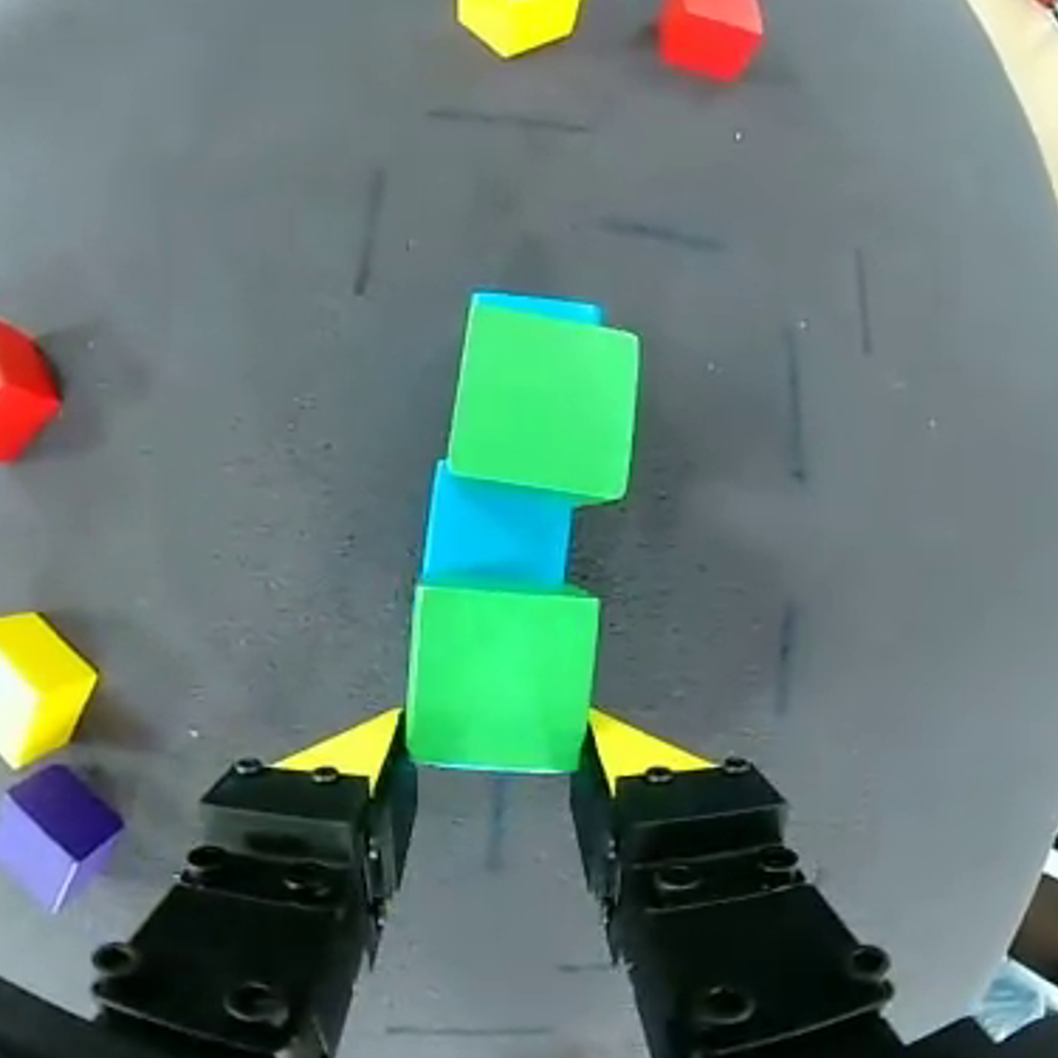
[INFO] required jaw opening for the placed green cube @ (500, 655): 2.8 cm
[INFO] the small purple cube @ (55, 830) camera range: 10.6 cm
